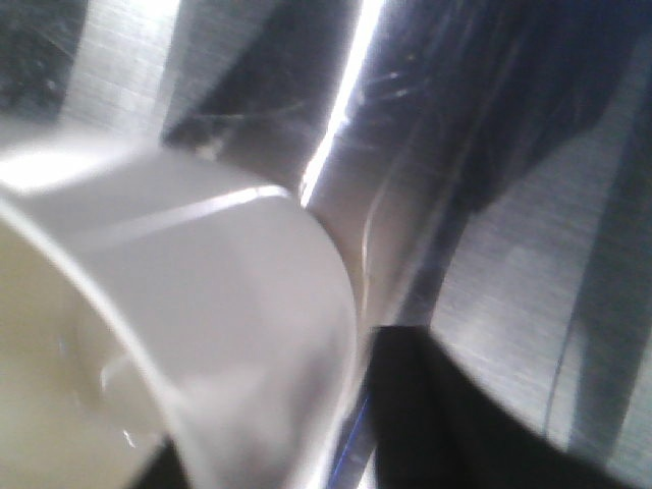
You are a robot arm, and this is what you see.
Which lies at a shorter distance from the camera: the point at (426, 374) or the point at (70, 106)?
point at (426, 374)

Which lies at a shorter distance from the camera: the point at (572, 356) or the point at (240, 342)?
point at (240, 342)

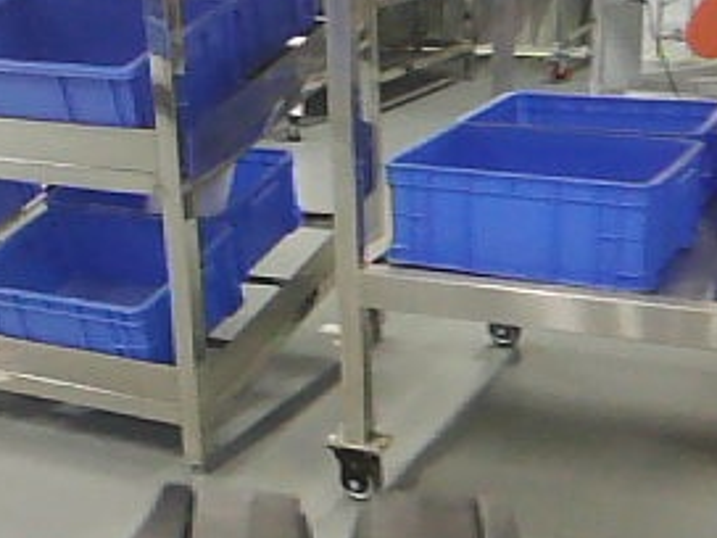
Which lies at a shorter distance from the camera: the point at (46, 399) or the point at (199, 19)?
point at (199, 19)

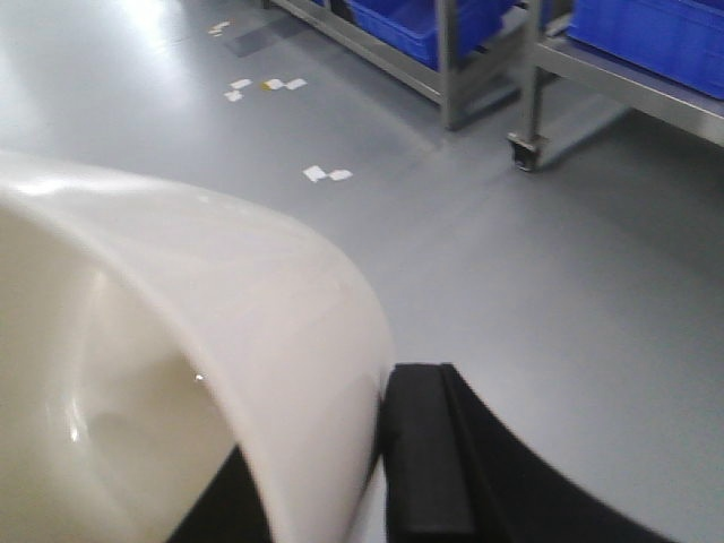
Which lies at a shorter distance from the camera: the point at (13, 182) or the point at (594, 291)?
point at (13, 182)

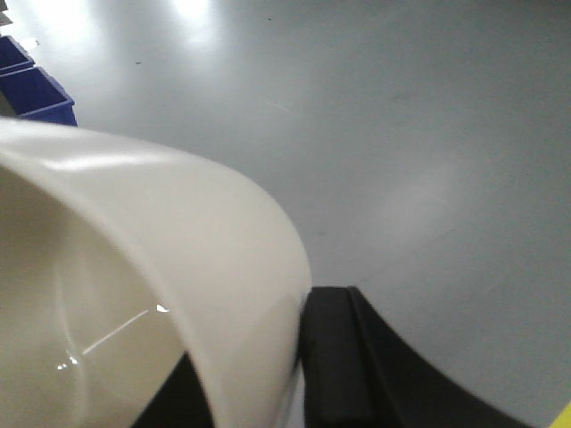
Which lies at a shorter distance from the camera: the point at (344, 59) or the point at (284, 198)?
point at (284, 198)

